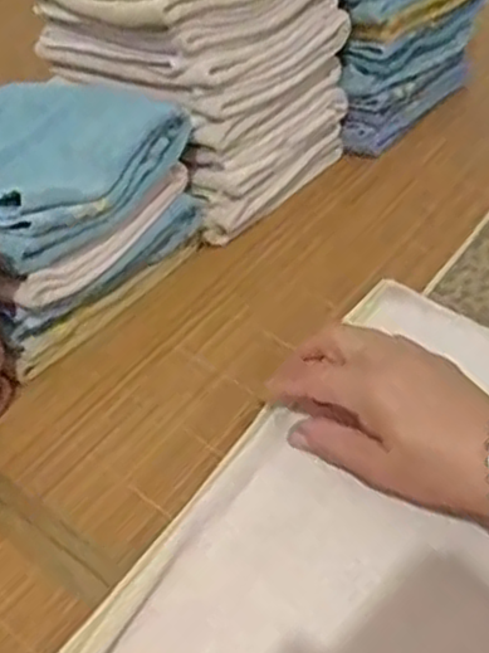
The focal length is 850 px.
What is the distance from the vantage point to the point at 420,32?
0.70 m

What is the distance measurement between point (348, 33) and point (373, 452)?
363 millimetres

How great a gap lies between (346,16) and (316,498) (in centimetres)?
38.4

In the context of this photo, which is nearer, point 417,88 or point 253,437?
point 253,437

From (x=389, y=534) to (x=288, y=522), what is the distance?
0.168ft

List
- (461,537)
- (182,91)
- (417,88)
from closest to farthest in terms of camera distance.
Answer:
(461,537) → (182,91) → (417,88)

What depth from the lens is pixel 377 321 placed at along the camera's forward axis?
1.863 ft

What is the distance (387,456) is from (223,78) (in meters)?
0.28

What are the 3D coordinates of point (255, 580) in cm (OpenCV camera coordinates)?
(0.5, 12.5, 42.6)

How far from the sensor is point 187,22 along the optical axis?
549mm

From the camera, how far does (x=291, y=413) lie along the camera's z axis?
49.2 cm

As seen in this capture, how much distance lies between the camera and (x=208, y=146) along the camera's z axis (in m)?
0.59

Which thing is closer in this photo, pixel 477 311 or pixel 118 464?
pixel 118 464

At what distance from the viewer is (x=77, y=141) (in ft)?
1.81

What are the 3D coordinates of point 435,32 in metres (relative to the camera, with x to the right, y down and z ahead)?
(0.159, -0.246, 0.713)

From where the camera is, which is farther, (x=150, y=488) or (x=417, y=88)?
(x=417, y=88)

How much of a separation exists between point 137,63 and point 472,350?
29.8 cm

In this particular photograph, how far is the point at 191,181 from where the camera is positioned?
60.3cm

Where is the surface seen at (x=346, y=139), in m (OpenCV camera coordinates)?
(0.084, -0.155, 0.702)

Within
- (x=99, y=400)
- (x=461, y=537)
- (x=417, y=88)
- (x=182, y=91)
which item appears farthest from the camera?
(x=417, y=88)

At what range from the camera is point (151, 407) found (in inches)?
19.85

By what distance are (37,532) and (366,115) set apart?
432 mm

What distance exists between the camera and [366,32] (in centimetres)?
66.4
